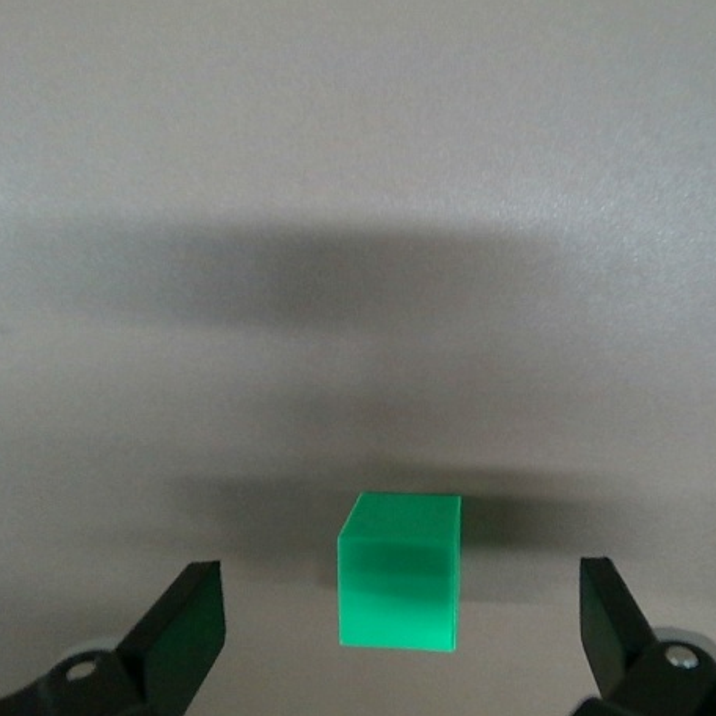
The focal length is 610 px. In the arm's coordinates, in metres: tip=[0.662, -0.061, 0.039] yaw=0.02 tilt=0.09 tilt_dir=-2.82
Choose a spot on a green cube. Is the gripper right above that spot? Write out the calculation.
Green cube: at (398, 542)
Where the gripper would land: (408, 546)
Error right in the picture ~ -0.004 m
Error up in the picture ~ 0.001 m
Picture right, in the arm's axes = (cos(yaw), sin(yaw)) = (cos(0.02), sin(0.02)) = (1.000, 0.020)
Picture up, in the arm's axes = (-sin(yaw), cos(yaw)) = (-0.020, 1.000)
Move = error right * picture right + error up * picture up = -0.004 * (1.000, 0.020) + 0.001 * (-0.020, 1.000) = (-0.004, 0.001) m
Target = tip + move = (0.662, -0.061) + (-0.004, 0.001) = (0.658, -0.060) m
Length of the move = sqrt((-0.004)**2 + 0.001**2) = 0.004 m
Lined up (within 0.02 m)? 0.004 < 0.02, so yes
